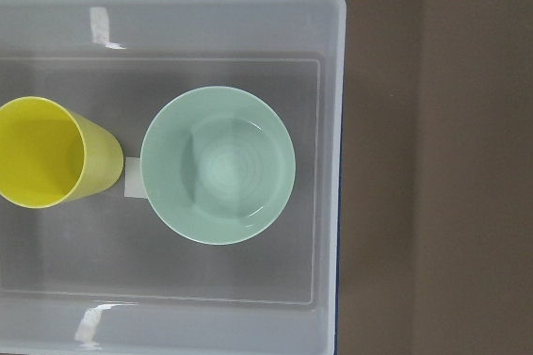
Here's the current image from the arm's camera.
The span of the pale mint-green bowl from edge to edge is 12.0 cm.
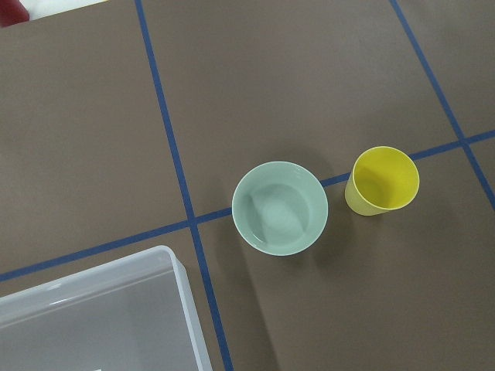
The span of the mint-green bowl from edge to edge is 12.1 cm.
